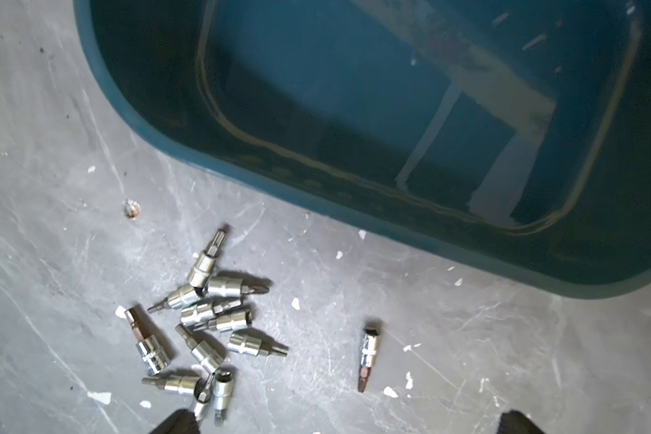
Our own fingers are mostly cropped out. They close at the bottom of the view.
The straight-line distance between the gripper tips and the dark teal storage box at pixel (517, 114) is 17.5 cm.
